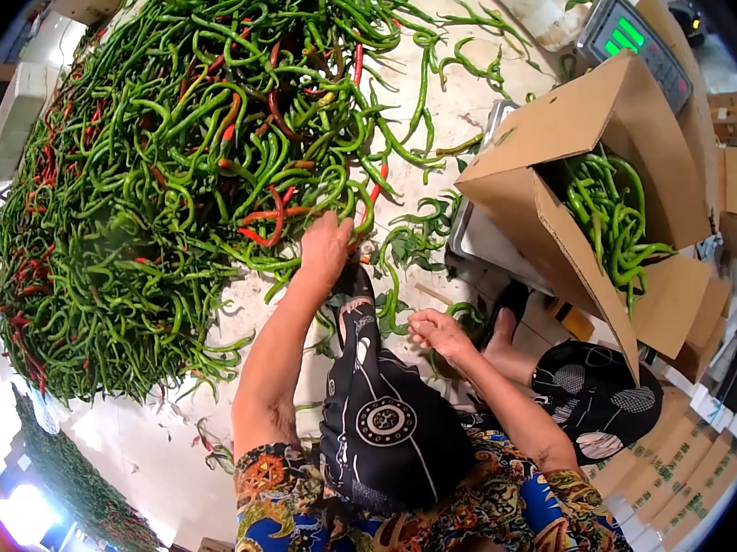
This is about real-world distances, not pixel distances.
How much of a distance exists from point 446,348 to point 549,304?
0.368 m

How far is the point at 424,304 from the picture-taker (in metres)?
0.609

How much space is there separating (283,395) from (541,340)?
0.665 meters

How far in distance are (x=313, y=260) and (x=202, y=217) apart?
10.63 inches

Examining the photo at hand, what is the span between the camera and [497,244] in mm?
492

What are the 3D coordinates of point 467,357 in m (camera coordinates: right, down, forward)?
(0.153, 0.125, 0.404)

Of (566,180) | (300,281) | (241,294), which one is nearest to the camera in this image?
(566,180)

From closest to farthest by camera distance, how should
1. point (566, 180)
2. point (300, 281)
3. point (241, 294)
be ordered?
1. point (566, 180)
2. point (300, 281)
3. point (241, 294)

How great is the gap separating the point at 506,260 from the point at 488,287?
5.25 inches

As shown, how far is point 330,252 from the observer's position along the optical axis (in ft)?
1.415

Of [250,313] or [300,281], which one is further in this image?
[250,313]

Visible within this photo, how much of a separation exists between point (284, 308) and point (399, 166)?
35.6cm

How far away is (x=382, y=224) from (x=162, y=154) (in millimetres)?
456

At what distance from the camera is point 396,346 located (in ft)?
2.075

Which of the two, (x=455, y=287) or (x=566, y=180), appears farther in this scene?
(x=455, y=287)

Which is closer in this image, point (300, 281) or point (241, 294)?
point (300, 281)

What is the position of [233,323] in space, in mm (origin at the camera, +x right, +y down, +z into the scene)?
(-320, 112, 613)

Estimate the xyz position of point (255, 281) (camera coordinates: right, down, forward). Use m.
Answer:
(-0.249, 0.012, 0.586)

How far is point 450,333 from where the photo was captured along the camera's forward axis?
1.416ft

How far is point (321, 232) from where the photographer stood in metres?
0.441

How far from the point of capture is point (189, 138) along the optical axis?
1.258 ft

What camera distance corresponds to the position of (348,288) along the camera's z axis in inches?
22.08

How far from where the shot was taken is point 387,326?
0.617 m
